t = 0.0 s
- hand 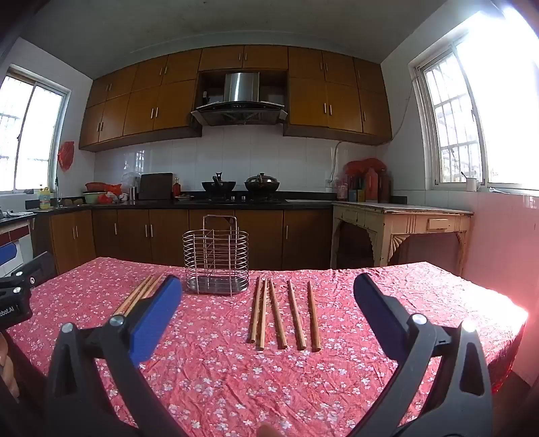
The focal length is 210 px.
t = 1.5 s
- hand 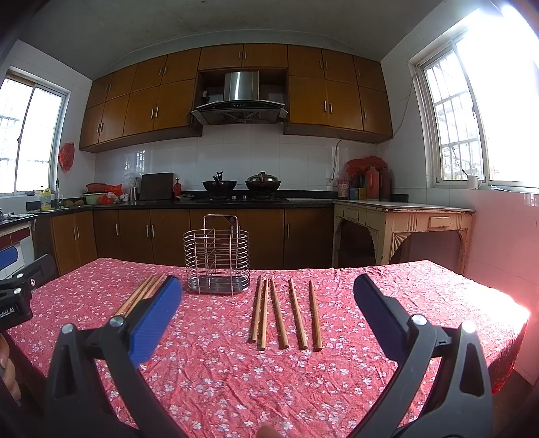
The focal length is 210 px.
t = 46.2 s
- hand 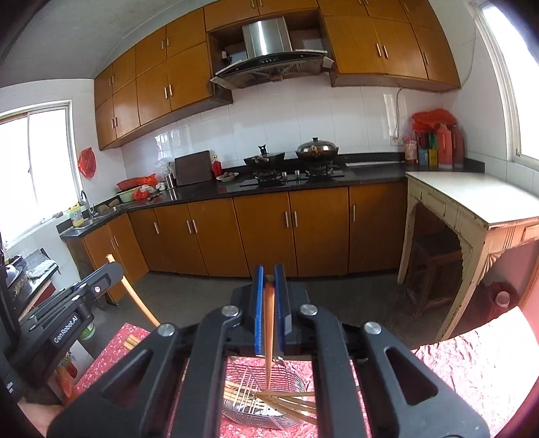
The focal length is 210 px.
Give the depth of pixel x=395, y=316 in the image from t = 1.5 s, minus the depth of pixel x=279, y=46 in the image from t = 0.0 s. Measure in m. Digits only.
-1.54
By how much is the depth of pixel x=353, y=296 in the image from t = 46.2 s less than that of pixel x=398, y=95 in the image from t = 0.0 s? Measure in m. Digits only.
0.26
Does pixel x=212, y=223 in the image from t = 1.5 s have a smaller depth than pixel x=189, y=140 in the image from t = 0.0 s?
yes
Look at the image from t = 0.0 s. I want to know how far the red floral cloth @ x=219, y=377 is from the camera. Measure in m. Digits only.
0.20
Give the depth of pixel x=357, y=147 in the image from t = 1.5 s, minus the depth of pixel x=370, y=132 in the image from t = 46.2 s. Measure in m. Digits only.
0.62
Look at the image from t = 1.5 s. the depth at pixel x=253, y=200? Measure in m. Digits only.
1.77
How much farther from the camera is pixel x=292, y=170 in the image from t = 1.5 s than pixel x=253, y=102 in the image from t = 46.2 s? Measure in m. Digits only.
0.51
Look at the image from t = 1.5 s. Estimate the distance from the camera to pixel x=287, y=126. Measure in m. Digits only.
1.81
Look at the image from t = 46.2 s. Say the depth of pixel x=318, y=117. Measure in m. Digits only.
1.57
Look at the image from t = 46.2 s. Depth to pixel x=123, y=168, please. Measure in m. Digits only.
2.13
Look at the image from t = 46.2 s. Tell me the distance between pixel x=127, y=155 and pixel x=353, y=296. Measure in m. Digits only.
2.85
